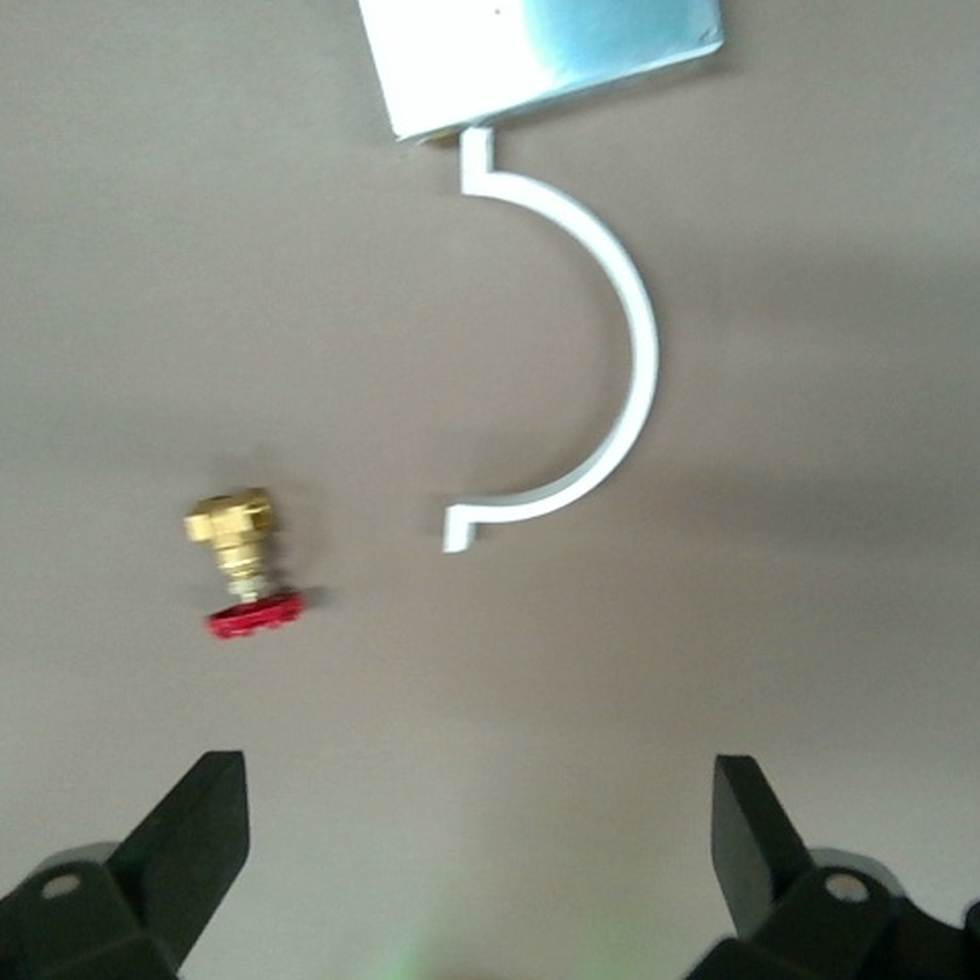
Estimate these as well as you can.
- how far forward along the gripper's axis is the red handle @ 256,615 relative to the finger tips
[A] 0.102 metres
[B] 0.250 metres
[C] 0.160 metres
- B
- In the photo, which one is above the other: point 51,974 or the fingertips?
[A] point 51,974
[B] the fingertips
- B
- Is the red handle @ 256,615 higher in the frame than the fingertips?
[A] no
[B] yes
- B
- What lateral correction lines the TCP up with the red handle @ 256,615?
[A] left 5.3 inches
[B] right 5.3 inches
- A
